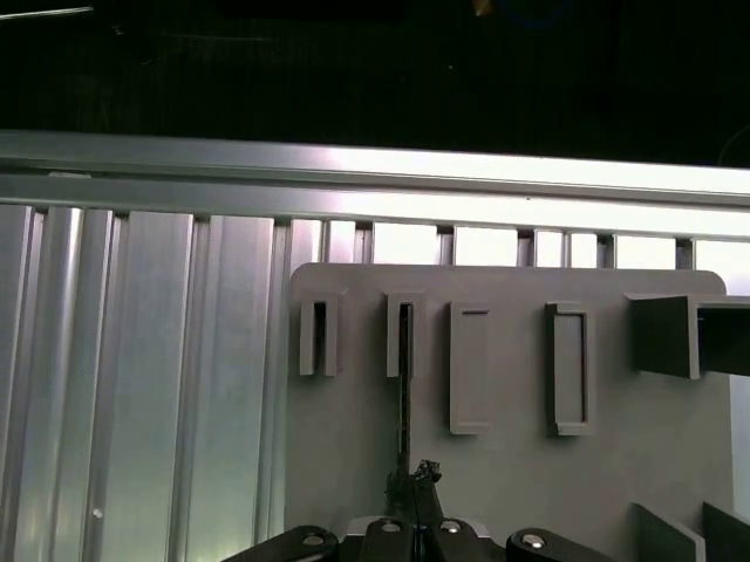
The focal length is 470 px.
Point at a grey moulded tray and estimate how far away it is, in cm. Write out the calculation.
Location: (530, 395)
Opposite edges: (287, 409), (729, 417)
Size in the image = √((729 − 287)² + (417 − 409)²) = 442 px
Actual size ≈ 20.9 cm
Distance = focal length × actual size / size in the image = 470 × 20.9 / 442 = 22.2 cm
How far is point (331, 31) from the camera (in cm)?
104.2
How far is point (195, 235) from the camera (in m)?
0.224
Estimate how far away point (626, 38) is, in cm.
105.8
